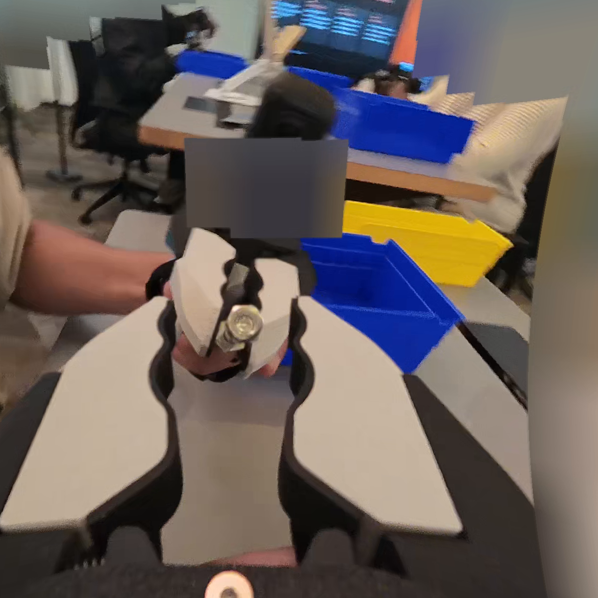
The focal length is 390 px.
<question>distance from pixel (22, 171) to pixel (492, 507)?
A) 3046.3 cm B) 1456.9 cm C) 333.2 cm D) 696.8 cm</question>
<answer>C</answer>
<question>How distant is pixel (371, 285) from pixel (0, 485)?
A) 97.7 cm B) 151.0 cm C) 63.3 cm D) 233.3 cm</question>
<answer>C</answer>
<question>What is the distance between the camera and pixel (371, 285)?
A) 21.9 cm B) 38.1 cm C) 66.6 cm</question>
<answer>C</answer>
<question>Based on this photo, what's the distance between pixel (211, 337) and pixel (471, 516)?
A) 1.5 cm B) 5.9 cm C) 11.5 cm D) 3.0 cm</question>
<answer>C</answer>
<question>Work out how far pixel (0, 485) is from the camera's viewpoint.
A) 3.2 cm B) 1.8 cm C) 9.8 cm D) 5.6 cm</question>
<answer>D</answer>
